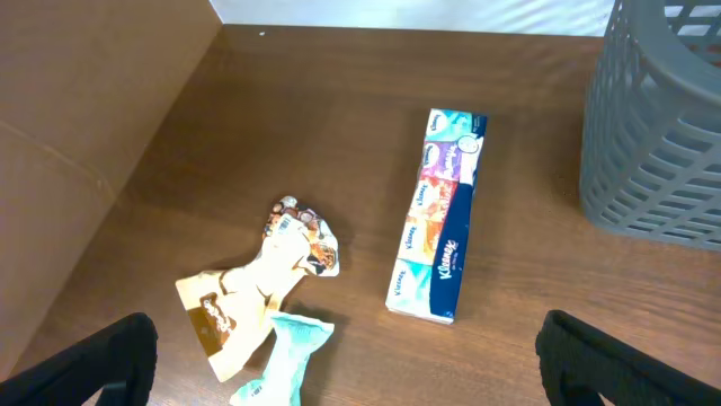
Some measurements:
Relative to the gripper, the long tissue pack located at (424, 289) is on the right.
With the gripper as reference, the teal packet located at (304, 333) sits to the left.
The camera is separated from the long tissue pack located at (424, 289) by 0.394 meters.
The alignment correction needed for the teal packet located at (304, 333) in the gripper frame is 0.067 meters to the left and 0.253 meters down.
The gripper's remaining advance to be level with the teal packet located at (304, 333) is 0.248 meters.
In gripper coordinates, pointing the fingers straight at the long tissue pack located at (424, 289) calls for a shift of 0.067 meters to the right and 0.183 meters down.
